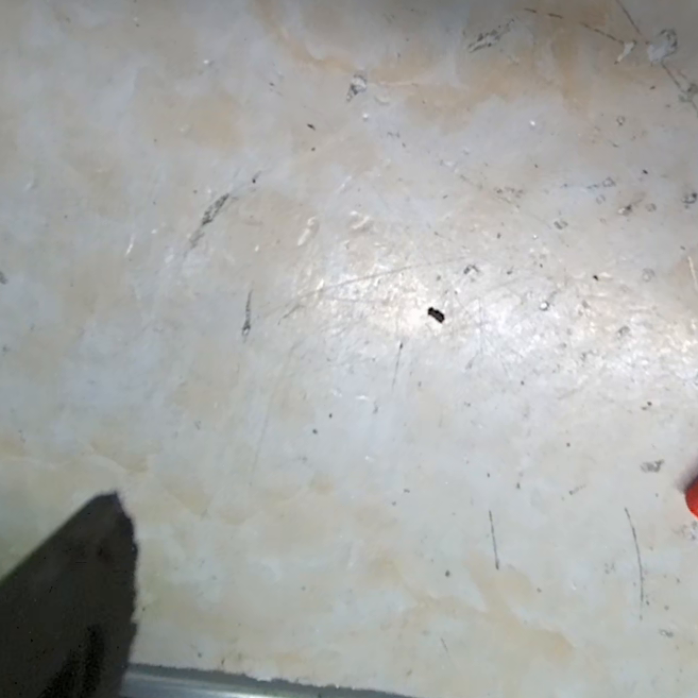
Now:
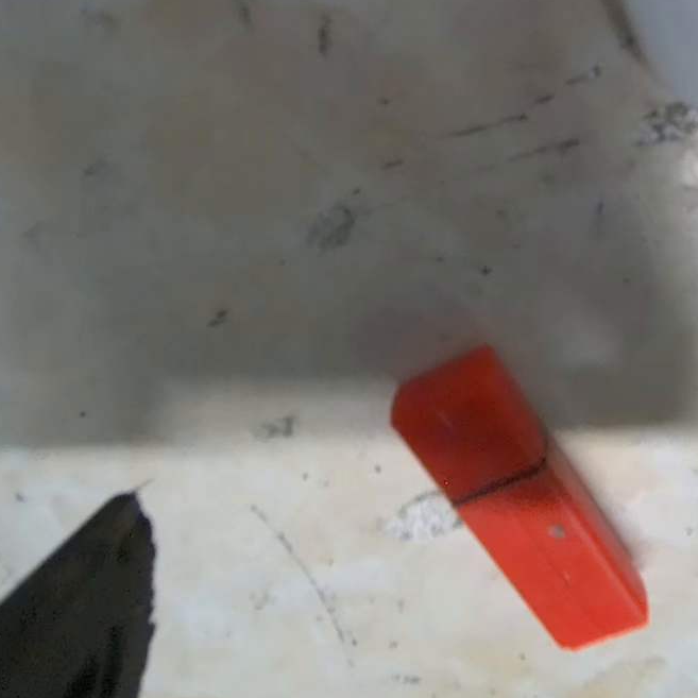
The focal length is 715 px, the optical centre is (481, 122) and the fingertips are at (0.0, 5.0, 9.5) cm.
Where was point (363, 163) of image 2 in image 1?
out of view
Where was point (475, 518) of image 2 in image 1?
out of view
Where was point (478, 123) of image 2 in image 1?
out of view
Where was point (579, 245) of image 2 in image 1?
out of view
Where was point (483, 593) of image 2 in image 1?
out of view
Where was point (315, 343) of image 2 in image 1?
[683, 425]
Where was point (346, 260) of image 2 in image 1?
out of view
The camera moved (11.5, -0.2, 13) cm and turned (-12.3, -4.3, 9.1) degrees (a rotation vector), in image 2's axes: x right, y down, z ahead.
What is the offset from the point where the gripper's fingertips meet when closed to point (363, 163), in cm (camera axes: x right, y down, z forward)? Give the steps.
Match in image 1: out of view, so can't triangulate
Depth by eye ≈ 9.3 cm
Right of the camera = (x − centre x) × depth / focal length = (363 − 481) × 9.3 / 715 = -1.5 cm
Down from the camera = (y − centre y) × depth / focal length = (163 − 122) × 9.3 / 715 = 0.5 cm
Offset = (right, down, depth) − fingertips = (-1.5, 0.5, 9.3) − (0.0, 5.0, 9.5) = (-1.5, -4.5, -0.2) cm
If I closed now, would that point be between the fingertips? no
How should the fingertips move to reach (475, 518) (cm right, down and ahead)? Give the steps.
Match in image 1: out of view, so can't triangulate
Depth by eye ≈ 10.8 cm
Right of the camera ≈ -0.1 cm
Down from the camera ≈ 5.6 cm
Offset = (right, down, depth) − fingertips = (-0.1, 5.6, 10.8) − (0.0, 5.0, 9.5) = (-0.1, 0.6, 1.3) cm
If I closed now, would that point be between the fingertips? maybe
